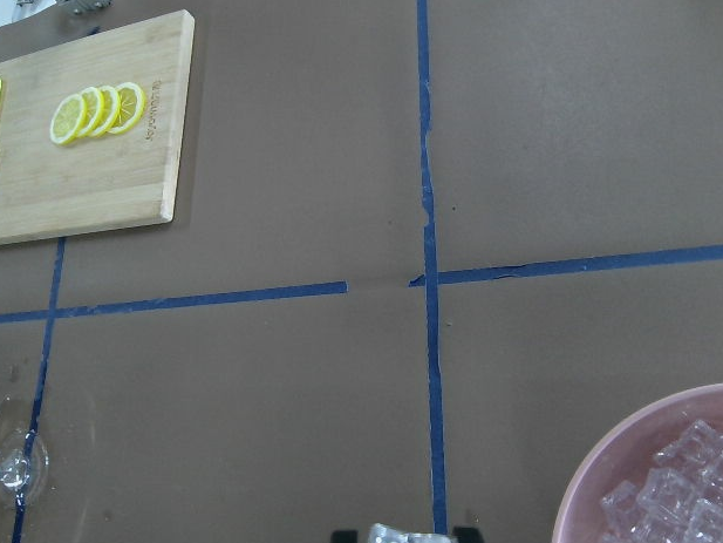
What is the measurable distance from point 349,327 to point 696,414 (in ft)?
0.809

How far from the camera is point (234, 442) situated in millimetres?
454

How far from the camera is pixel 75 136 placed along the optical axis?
581mm

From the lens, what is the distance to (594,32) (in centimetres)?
44.3

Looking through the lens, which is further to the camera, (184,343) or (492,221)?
(184,343)

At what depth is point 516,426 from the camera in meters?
0.386

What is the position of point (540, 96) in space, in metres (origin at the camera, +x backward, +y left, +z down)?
(-0.444, -0.147, -0.143)

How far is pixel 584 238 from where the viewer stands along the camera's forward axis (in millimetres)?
404

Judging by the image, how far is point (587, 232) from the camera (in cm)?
40.4

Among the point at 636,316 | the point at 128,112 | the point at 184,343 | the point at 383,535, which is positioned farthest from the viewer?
the point at 128,112

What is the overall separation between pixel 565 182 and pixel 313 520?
12.75 inches

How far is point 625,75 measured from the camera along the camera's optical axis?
0.425 m

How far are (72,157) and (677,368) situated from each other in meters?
0.600

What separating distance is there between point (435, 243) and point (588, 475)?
0.210 m

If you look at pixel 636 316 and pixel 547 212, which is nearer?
pixel 636 316

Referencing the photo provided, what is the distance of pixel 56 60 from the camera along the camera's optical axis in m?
0.637

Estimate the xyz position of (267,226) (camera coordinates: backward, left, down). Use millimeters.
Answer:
(-499, 86, -41)

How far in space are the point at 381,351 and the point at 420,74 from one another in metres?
0.250

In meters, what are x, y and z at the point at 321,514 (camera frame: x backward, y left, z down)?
(-0.415, 0.030, 0.185)

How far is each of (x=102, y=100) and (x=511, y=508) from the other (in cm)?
55.0

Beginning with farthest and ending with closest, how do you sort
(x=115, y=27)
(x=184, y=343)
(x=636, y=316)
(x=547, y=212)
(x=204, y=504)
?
(x=115, y=27) > (x=184, y=343) > (x=204, y=504) > (x=547, y=212) > (x=636, y=316)

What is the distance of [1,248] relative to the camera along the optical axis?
1.993ft

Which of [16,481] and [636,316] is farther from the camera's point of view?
[16,481]
